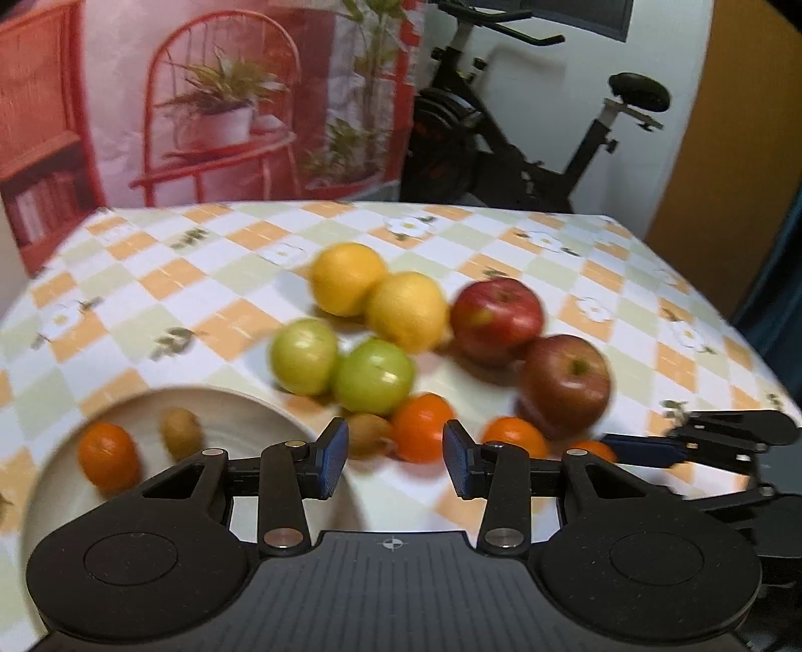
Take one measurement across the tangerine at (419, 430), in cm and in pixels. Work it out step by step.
Real size ≈ 4.0 cm
Edges: (410, 462), (432, 393)
Size in pixels = √((432 - 410)² + (462 - 393)²) = 72 px
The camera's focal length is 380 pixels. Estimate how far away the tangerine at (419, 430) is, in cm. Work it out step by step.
Depth = focal length · real size / size in pixels = 380 · 4.0 / 72 = 21.1 cm
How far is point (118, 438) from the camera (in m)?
0.157
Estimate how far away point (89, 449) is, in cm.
14.5
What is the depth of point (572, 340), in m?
0.219
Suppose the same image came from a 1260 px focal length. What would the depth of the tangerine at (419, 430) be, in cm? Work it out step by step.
Depth = focal length · real size / size in pixels = 1260 · 4.0 / 72 = 70.0 cm
